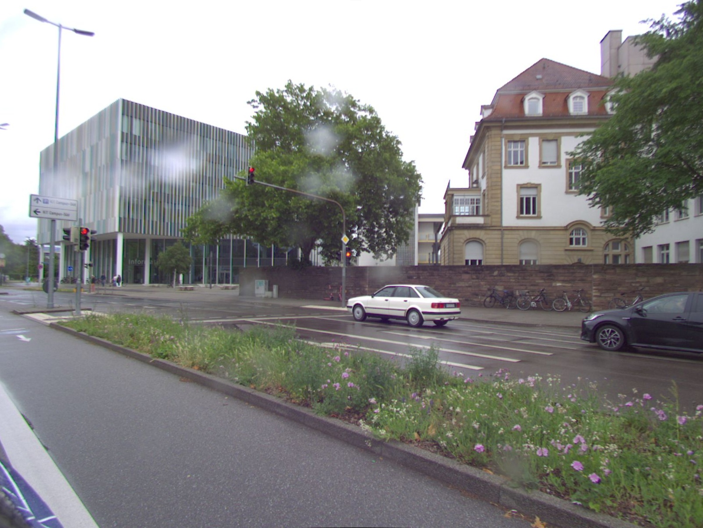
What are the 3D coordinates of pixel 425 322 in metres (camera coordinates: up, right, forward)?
(-1.86, 2.42, 14.22)

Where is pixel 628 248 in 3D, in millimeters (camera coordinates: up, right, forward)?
(1228, 23490, 36786)

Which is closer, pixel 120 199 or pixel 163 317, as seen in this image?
pixel 163 317

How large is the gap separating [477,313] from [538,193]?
2082cm

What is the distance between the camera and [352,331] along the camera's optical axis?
16.5 metres

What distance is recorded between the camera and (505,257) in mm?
37882

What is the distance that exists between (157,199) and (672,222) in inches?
2685

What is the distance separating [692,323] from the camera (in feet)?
30.1

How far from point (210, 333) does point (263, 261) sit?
6697 cm

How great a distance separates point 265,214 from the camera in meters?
27.5

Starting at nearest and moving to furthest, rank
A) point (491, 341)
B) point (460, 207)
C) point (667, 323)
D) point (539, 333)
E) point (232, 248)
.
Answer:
1. point (667, 323)
2. point (491, 341)
3. point (539, 333)
4. point (460, 207)
5. point (232, 248)

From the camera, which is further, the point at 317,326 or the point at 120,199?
the point at 120,199

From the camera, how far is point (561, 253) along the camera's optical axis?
37.2 metres

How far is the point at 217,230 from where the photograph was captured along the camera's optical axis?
29.6 metres

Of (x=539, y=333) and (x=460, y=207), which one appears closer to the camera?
(x=539, y=333)

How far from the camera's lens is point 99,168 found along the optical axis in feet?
238

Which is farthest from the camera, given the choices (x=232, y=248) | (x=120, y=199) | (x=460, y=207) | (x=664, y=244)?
(x=232, y=248)

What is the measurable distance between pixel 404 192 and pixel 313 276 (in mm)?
8708

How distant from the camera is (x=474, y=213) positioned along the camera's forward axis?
4334 cm

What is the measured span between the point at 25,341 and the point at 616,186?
64.0 ft

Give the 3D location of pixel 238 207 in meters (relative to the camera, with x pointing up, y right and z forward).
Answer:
(3.51, -7.24, 28.36)

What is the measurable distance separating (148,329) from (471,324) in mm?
12297

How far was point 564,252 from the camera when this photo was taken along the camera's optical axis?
37105mm
